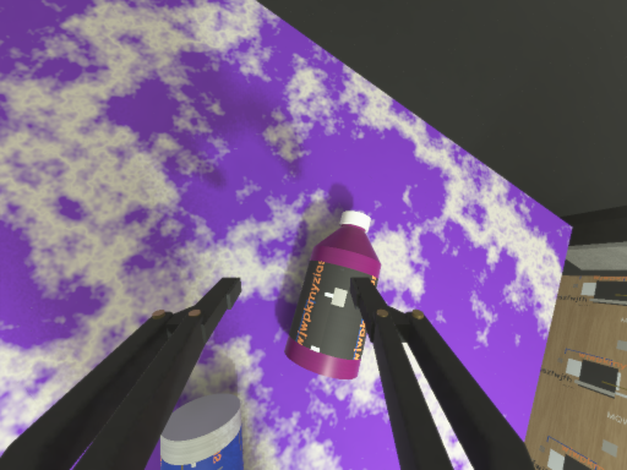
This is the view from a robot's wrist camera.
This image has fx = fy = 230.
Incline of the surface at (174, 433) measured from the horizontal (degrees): 89
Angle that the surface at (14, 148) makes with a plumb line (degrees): 90
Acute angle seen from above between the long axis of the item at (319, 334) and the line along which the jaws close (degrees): 74
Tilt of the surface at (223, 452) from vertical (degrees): 51
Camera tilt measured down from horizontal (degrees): 74
